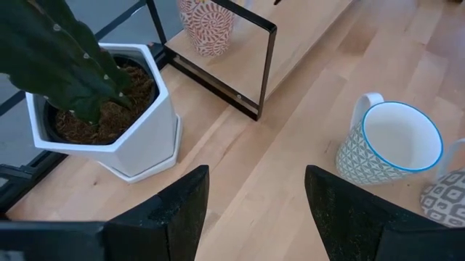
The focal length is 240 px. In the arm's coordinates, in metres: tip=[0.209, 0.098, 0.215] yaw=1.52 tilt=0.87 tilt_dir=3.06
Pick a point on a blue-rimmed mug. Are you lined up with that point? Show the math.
Blue-rimmed mug: at (391, 147)
Where the gripper would land if lowered straight down: (238, 234)
Gap right in the picture ≈ 0.195 m
Gap up in the picture ≈ 0.094 m
Picture right, in the arm's axes = (cos(yaw), sin(yaw)) = (cos(1.52), sin(1.52)) = (0.051, 0.999)
Picture up, in the arm's axes = (-sin(yaw), cos(yaw)) = (-0.999, 0.051)
Move = gap right × picture right + gap up × picture up = 0.195 × (0.051, 0.999) + 0.094 × (-0.999, 0.051) = (-0.084, 0.200) m
New position = tip + move = (0.209, 0.098) + (-0.084, 0.200) = (0.125, 0.298) m
Distance to move = √((-0.084)² + 0.200²) = 0.217 m
Lined up (within 0.02 m)? 0.217 ≥ 0.02, so no
